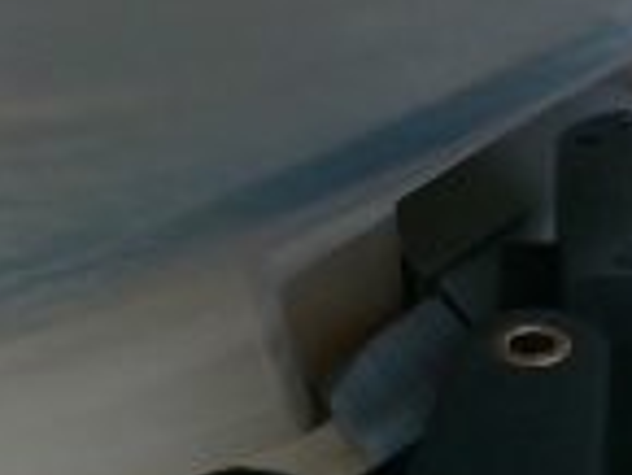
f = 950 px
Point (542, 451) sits 5.7 cm from the camera.
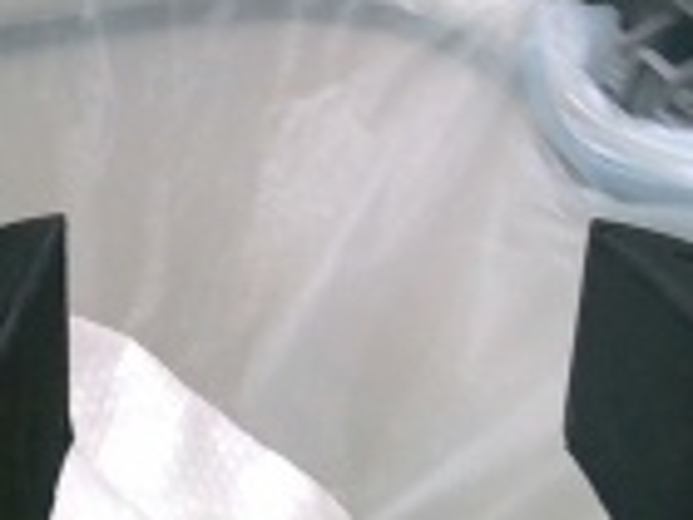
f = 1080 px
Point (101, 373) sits 25.4 cm from the camera.
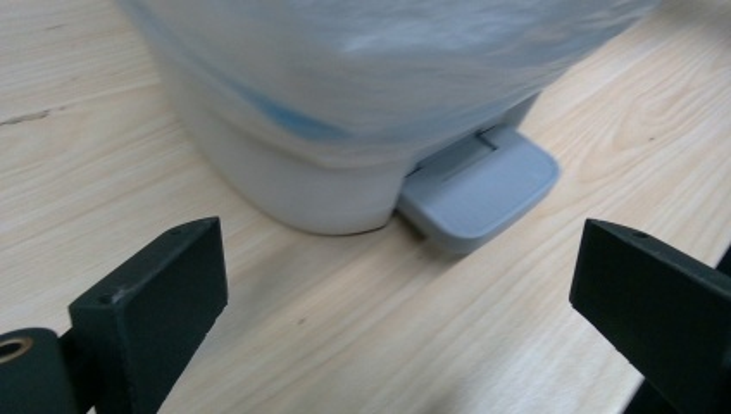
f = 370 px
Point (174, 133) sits 18.8 cm from the camera.
